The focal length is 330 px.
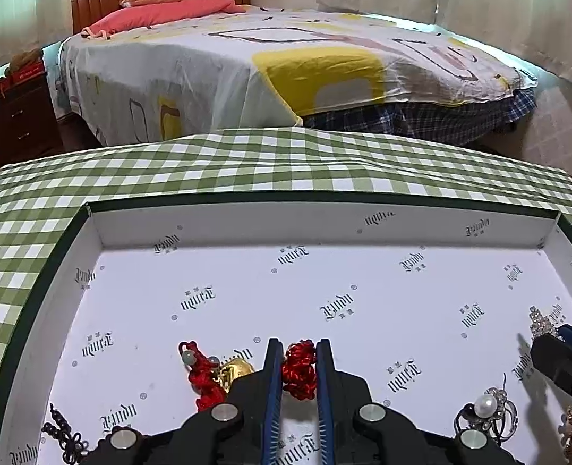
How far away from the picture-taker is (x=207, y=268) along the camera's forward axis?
0.180m

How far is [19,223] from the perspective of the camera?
0.714 feet

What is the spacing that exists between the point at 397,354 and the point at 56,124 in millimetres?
2123

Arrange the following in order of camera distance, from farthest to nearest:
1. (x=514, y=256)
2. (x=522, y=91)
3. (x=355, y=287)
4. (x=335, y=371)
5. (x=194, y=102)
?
(x=522, y=91)
(x=194, y=102)
(x=514, y=256)
(x=355, y=287)
(x=335, y=371)

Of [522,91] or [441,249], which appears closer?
[441,249]

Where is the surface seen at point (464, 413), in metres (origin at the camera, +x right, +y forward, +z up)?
(0.081, 0.115, -0.080)

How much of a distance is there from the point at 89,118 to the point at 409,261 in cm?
140.7

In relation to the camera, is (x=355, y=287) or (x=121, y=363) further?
(x=355, y=287)

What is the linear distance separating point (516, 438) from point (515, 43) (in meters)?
1.569

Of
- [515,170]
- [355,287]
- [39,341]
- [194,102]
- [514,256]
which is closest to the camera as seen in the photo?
[39,341]

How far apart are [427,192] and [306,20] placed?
973 millimetres

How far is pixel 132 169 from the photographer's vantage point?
0.898 ft

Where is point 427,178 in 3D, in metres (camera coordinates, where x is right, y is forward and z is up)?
(0.116, 0.251, 0.047)

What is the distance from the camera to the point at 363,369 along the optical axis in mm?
135

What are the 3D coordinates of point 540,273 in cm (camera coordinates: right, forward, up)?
(18.4, 18.3, -2.4)

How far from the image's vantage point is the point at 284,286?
172 millimetres

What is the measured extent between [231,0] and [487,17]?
1508 millimetres

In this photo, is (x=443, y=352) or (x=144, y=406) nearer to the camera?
(x=144, y=406)

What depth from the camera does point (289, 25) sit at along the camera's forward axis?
2.355 ft

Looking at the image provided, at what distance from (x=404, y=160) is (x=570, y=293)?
0.728 ft

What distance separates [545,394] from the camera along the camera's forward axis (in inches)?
4.57

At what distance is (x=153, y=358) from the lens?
0.136 meters

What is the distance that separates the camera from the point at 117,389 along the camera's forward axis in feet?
0.403
